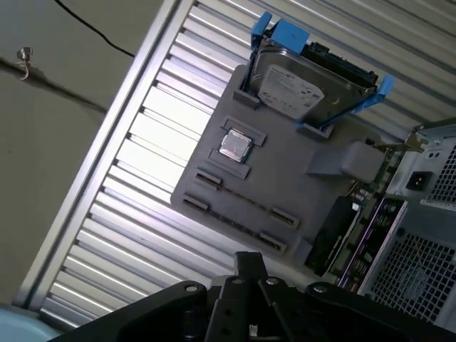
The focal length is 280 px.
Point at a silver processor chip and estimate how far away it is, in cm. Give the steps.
Pixel: (236, 145)
Opposite edges: (223, 139), (248, 152)
Span in the image = sqrt((248 - 223)**2 + (152 - 139)**2) = 28 px
Actual span ~ 3.5 cm
Depth = focal length * actual span / span in the image = 280 * 3.5 / 28 = 35.0 cm
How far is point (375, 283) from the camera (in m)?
0.310
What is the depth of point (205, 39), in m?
0.373
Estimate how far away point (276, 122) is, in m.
0.368
